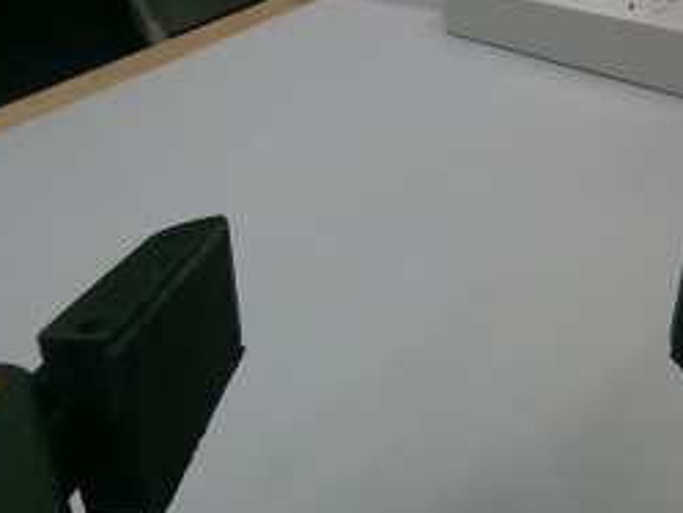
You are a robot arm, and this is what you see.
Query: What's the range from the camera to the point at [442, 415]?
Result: 17.9 cm
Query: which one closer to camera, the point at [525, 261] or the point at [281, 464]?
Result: the point at [281, 464]
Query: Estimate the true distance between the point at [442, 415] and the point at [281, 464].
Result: 5.1 cm
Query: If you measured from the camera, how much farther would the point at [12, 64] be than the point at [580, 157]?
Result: 149.9 cm
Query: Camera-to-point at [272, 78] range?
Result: 38.3 cm
